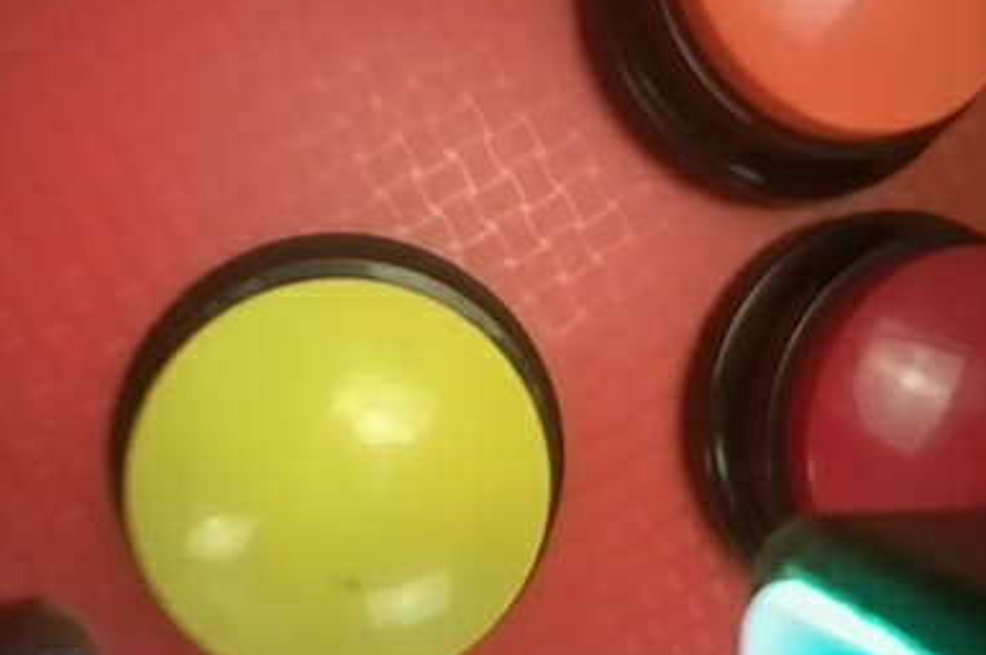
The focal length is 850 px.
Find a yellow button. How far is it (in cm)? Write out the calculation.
Position in the image: (339, 492)
Edges: (124, 487), (549, 487)
Size in the image = 549 − 124 = 425 px
Actual size ≈ 7.0 cm
Distance from the camera = focal length × actual size ÷ size in the image = 850 × 7.0 ÷ 425 = 14.0 cm
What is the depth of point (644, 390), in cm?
17.8
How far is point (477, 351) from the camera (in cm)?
14.0
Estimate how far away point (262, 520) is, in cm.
13.4
